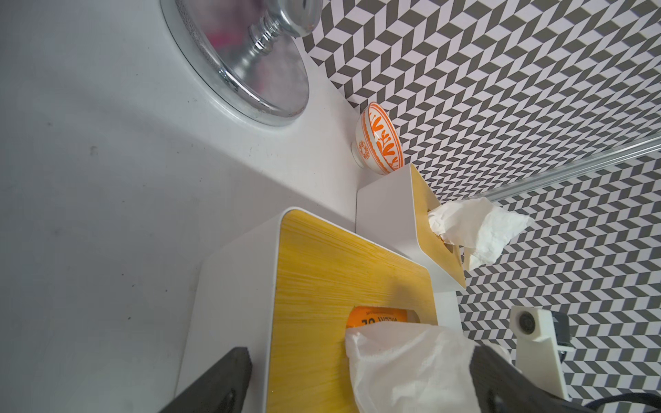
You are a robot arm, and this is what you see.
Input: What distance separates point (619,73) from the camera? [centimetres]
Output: Estimated at 42.0 cm.
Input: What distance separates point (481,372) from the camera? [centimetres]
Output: 8.2 cm or so.
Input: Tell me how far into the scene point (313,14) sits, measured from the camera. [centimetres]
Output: Depth: 21.6 cm.
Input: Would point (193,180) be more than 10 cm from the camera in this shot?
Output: Yes
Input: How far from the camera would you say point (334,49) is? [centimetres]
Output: About 37.0 cm from the camera.
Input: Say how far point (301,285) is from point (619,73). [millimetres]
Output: Best guess: 661 mm.
